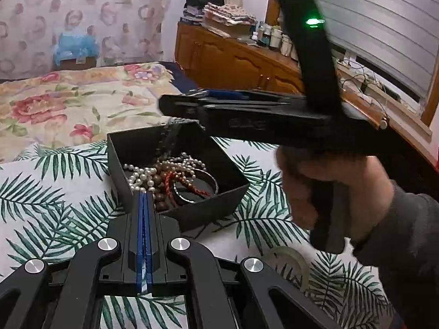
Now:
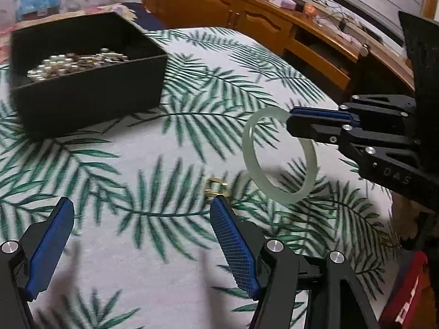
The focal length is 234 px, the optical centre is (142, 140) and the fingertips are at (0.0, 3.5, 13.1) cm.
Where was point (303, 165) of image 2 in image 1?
[326, 254]
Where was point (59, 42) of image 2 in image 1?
[148, 145]
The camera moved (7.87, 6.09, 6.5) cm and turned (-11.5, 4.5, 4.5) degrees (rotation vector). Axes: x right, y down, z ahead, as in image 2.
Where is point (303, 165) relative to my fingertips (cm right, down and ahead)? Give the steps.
Same point in image 1: (326, 254)
Lens distortion: too large to triangulate
Estimated depth ≈ 18.8 cm
Right of the camera ≈ 15.6 cm
Down from the camera ≈ 2.5 cm
Offset = (right, down, depth) - fingertips = (15.6, 2.5, 18.8) - (0.0, 3.5, 13.1) = (15.6, -1.0, 5.7) cm
Is that point where the fingertips would close? no
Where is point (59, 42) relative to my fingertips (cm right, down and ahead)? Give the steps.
Same point in image 1: (148, 145)
Lens distortion: too large to triangulate
Estimated depth ≈ 24.3 cm
Right of the camera ≈ -9.8 cm
Down from the camera ≈ -11.4 cm
Offset = (right, down, depth) - fingertips = (-9.8, -11.4, 24.3) - (0.0, 3.5, 13.1) = (-9.8, -14.9, 11.2) cm
Is that point where the fingertips would close? no
